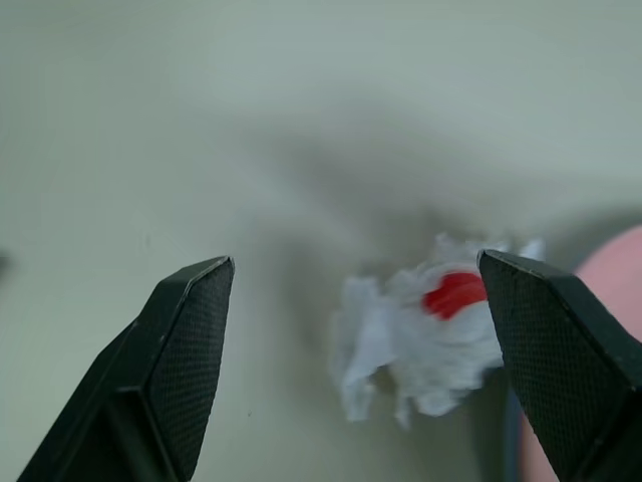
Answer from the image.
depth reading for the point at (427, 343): 5.8 inches.
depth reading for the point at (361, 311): 6.1 inches.
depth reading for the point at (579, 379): 2.5 inches.
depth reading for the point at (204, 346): 3.1 inches.
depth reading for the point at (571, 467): 2.6 inches.
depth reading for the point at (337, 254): 6.6 inches.
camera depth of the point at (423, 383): 5.6 inches.
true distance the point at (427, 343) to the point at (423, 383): 0.6 inches.
